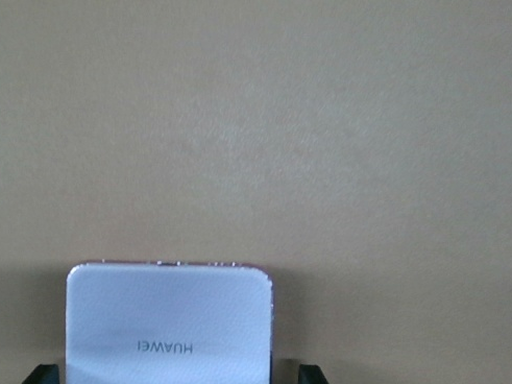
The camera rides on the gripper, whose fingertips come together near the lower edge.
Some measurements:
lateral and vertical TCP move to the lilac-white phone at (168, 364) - left 0.2 centimeters, up 1.4 centimeters
